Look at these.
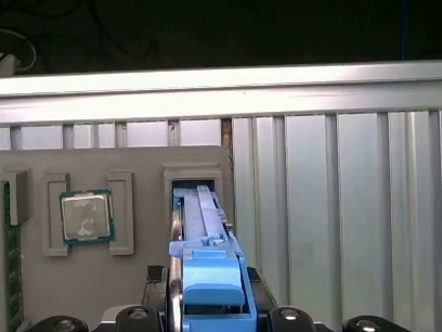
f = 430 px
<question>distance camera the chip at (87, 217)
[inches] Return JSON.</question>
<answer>{"answer_in": 12.0}</answer>
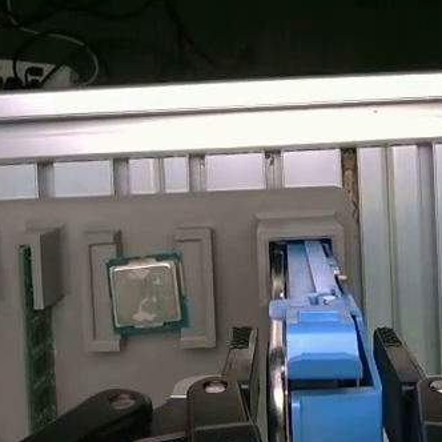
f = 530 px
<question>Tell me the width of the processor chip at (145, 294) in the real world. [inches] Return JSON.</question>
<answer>{"answer_in": 1.4}</answer>
